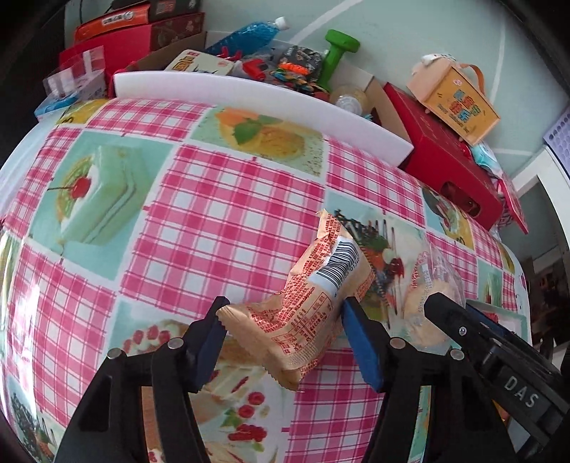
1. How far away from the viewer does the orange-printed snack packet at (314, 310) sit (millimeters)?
About 100 millimeters from the camera.
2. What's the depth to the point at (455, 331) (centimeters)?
That's 9.2 centimeters.
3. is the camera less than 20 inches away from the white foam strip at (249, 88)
Yes.
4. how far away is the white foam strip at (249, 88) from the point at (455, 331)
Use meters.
Somewhere around 0.273 meters.
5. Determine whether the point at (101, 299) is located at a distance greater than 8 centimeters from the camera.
Yes.
